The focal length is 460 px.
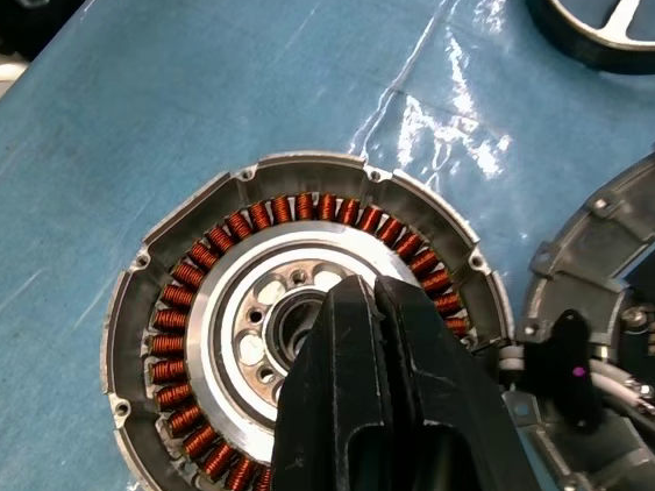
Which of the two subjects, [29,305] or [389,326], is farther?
[29,305]

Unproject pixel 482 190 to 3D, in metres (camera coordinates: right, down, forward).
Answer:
(0.053, -0.019, 0.159)

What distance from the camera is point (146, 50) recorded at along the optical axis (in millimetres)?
177

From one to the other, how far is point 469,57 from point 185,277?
0.136 meters

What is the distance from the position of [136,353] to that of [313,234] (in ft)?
0.179

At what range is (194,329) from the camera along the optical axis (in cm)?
11.7

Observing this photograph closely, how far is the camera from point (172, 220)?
0.122m

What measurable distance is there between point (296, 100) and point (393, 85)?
0.037m

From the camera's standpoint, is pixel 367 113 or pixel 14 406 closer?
pixel 14 406

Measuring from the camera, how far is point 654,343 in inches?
4.23

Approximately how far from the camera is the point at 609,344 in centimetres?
10.4

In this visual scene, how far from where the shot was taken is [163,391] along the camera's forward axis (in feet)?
0.370

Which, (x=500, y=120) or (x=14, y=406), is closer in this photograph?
(x=14, y=406)

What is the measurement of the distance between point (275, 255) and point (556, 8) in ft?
0.465

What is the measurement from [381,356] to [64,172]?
14.2 cm

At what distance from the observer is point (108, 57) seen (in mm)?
176

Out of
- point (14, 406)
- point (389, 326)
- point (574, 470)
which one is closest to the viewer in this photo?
point (389, 326)

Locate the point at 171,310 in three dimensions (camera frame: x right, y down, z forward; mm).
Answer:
(-42, 17, 122)

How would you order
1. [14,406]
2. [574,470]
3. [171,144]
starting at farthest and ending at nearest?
[171,144], [14,406], [574,470]

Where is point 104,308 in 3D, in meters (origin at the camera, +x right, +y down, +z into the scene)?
(-0.071, 0.020, 0.143)

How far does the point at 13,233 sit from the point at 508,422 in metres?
0.161

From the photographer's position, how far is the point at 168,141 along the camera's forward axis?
0.539 feet

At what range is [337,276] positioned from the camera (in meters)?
0.120
